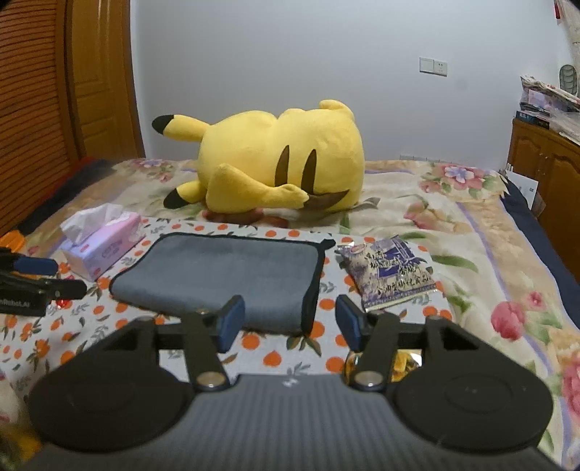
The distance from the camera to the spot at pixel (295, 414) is 4.5cm.
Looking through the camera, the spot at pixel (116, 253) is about 41.3cm away.
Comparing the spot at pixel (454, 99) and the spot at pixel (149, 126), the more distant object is the spot at pixel (149, 126).
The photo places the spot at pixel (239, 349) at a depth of 27.7cm.
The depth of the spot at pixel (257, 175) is 53.6cm.
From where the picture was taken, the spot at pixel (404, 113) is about 132.5cm away.
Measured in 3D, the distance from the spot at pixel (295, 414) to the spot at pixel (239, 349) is 25.6cm.
